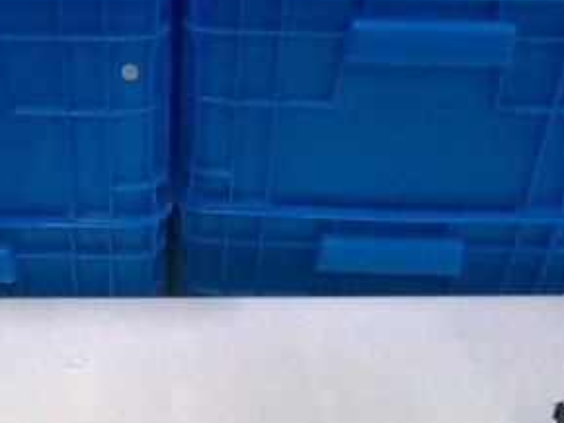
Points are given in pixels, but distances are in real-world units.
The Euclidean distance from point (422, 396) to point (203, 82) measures 9.4 in.
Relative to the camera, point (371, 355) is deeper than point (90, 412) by 2.8 in.
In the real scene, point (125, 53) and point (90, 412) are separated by 8.4 in, point to point.
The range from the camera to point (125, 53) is 18.6 in.
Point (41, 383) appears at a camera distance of 17.9 in.
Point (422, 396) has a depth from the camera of 18.9 in.
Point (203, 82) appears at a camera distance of 20.5 in.
